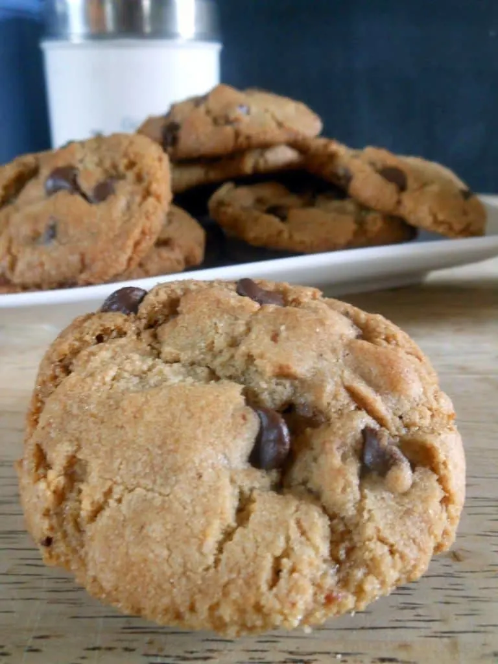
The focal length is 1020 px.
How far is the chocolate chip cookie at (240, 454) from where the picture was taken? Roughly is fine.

About 7 in

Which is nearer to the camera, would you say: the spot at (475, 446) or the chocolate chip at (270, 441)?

The chocolate chip at (270, 441)

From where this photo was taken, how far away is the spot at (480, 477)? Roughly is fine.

About 8 in

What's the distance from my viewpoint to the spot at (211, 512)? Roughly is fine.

About 6 in

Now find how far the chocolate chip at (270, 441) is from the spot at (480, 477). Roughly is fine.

About 2 in

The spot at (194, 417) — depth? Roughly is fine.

About 7 in

